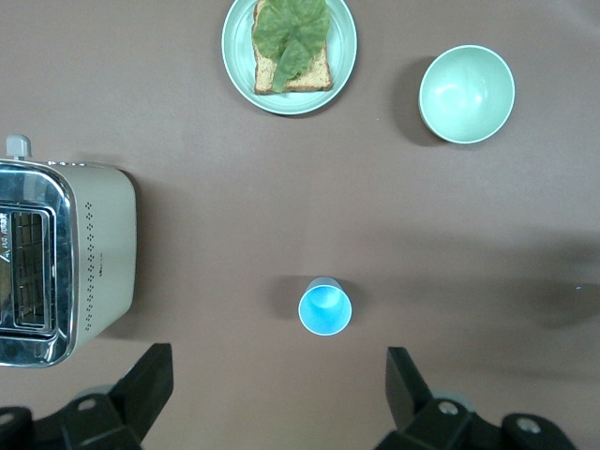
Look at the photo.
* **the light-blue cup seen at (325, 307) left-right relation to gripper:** Right.
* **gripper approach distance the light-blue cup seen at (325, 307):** 43cm.
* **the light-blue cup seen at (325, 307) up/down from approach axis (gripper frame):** Down by 10cm.
